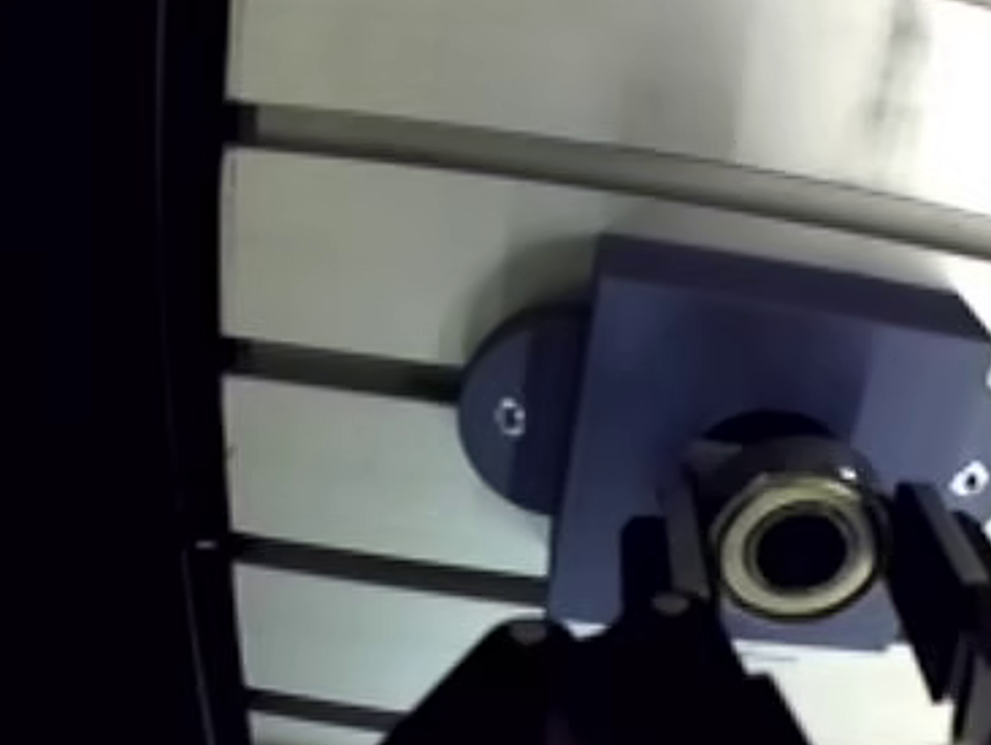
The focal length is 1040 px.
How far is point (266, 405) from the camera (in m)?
0.21
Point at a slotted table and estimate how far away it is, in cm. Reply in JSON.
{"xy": [640, 98], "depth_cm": 18.4}
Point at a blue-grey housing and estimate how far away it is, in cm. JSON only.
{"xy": [694, 380], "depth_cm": 18.6}
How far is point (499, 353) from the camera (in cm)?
19.9
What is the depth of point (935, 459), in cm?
19.3
